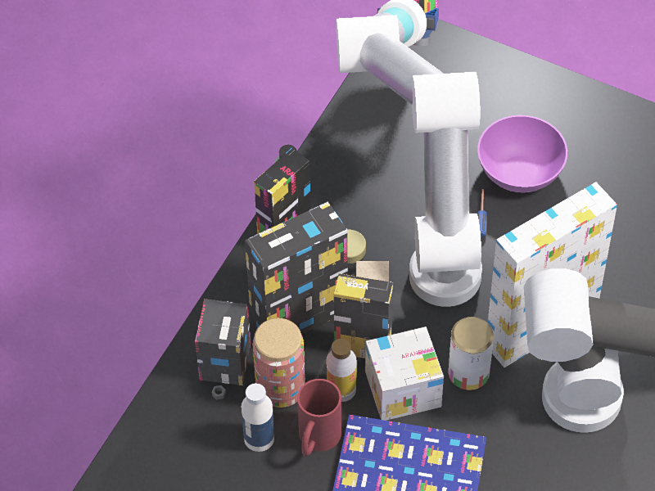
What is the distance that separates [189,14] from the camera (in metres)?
4.528

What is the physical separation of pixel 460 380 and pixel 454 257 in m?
0.197

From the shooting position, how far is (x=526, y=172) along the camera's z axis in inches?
136.20

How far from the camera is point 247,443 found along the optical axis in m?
3.159

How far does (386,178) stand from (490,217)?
0.192m

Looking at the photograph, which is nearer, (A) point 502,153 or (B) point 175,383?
(B) point 175,383

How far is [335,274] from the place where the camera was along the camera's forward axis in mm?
3195

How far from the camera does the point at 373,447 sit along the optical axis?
3.150 metres

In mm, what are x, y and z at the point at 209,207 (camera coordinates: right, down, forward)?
(-248, -80, 4229)

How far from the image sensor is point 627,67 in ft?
14.535

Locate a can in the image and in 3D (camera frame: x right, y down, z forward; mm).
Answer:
(470, 353), at (221, 166, 3125)

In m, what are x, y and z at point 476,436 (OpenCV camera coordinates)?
(0.232, 0.299, 3.159)

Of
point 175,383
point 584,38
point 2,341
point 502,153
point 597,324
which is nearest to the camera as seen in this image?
point 597,324

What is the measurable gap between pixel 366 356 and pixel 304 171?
0.322 metres

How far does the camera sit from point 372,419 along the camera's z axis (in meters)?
3.178

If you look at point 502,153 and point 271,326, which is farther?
point 502,153

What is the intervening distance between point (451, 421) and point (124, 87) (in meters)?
1.511

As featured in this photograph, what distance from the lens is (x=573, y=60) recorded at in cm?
444.4
